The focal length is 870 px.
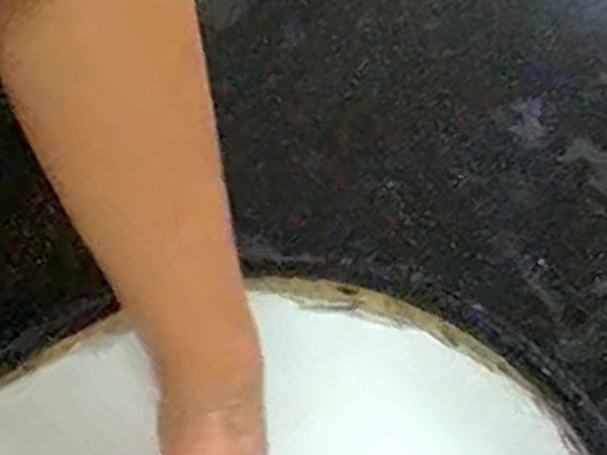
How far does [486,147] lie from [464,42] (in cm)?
7.1

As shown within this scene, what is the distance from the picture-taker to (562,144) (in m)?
0.46

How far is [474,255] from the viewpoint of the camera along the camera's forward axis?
432mm

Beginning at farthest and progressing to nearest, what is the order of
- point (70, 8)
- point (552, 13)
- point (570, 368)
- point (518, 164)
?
point (552, 13) → point (518, 164) → point (570, 368) → point (70, 8)

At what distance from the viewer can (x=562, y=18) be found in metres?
0.50

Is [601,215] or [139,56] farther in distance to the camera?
[601,215]

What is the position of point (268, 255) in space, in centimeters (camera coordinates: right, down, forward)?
(-1.7, 1.5, 44.7)

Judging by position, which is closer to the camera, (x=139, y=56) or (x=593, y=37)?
(x=139, y=56)

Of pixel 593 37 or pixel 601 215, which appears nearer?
pixel 601 215

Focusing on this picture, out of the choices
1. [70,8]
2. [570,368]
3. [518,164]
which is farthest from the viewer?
[518,164]

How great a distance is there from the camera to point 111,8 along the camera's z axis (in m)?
0.34

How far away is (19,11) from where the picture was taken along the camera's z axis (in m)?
0.34

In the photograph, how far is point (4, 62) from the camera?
0.36m

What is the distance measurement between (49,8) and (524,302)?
0.804 ft

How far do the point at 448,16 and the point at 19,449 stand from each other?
0.34 metres

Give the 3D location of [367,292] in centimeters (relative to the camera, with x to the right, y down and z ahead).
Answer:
(3.3, 3.3, 43.9)

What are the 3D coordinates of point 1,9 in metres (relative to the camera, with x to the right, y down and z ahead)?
(-0.113, -0.081, 0.346)

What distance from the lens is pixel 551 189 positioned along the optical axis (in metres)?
0.44

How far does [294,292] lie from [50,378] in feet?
0.47

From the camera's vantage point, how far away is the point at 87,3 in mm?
336

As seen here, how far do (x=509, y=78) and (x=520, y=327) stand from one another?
151 mm

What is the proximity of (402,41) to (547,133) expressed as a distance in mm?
101

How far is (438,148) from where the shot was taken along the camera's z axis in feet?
1.53
